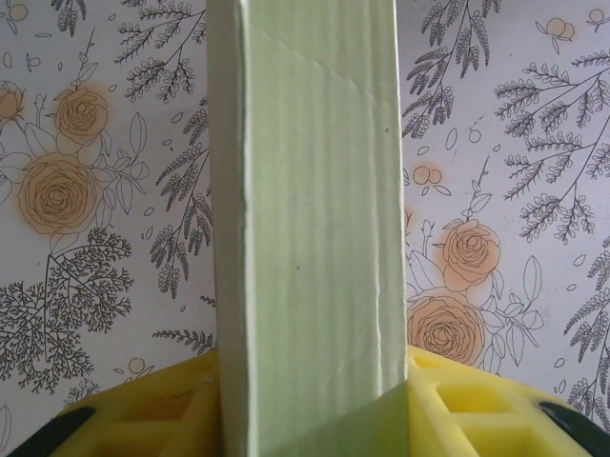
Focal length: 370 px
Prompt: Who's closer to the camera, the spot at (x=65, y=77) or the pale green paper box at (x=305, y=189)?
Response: The pale green paper box at (x=305, y=189)

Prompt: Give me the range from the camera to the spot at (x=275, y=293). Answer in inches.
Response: 2.6 in

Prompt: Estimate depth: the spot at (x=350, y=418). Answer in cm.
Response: 6.6 cm

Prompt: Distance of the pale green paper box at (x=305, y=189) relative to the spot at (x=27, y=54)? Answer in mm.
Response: 201 mm

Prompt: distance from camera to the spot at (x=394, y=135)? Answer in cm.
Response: 7.5 cm

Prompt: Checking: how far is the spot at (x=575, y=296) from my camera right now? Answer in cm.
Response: 16.9 cm

